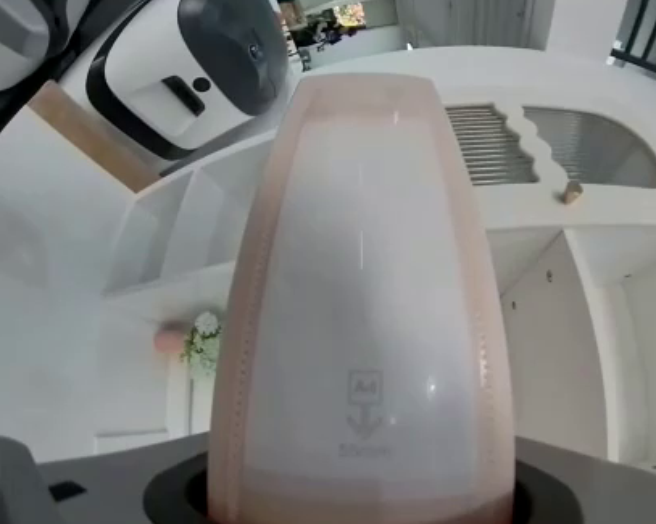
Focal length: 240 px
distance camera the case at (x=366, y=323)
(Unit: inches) I'd say 2.9 inches.
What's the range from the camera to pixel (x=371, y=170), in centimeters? Somewhere near 9.7 centimeters.
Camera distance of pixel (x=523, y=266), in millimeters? 281 millimeters or so.
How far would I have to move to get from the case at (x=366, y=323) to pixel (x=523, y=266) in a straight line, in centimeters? 33.3 centimeters or so.
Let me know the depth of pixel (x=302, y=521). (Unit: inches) Around 1.9 inches.
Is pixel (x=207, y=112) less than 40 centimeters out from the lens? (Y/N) N
